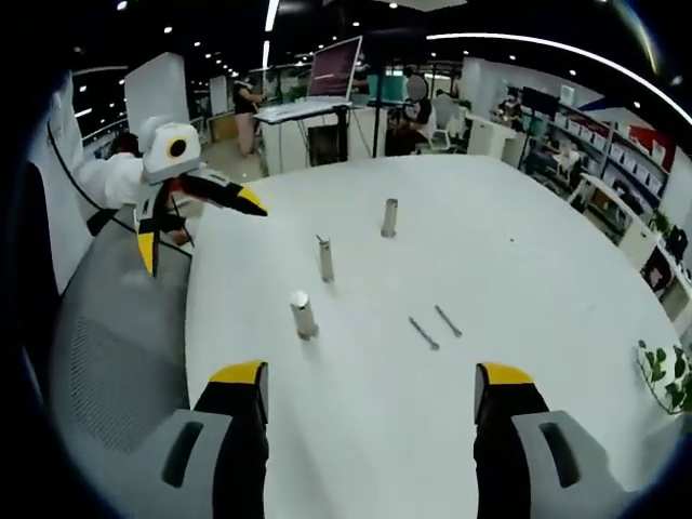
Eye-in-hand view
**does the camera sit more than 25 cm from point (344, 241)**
yes

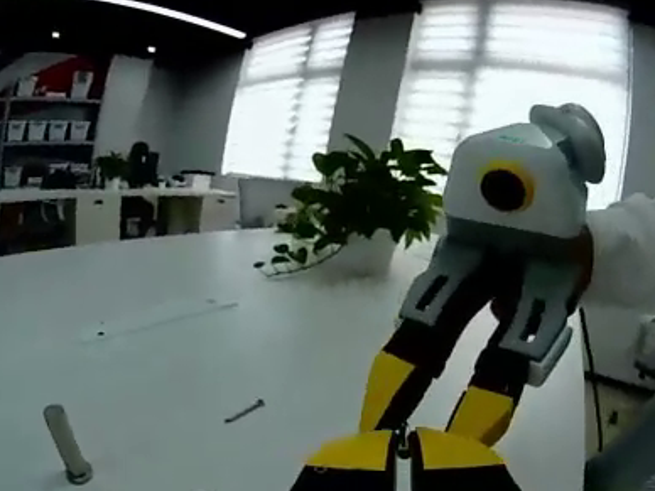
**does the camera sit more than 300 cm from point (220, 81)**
yes

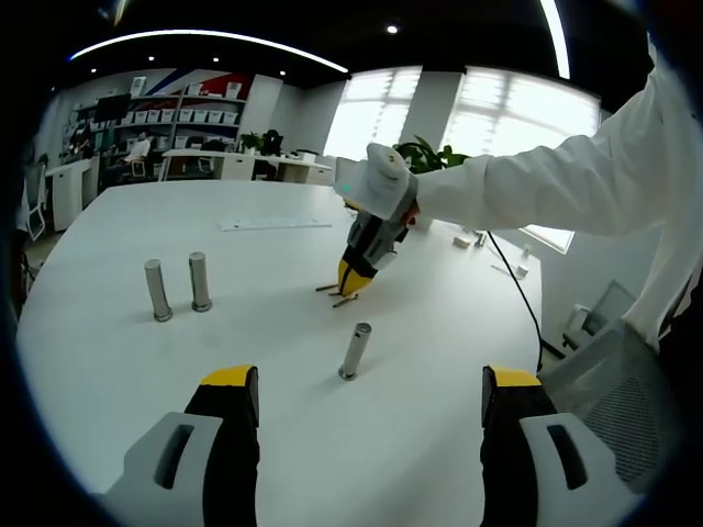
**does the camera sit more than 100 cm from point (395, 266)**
no

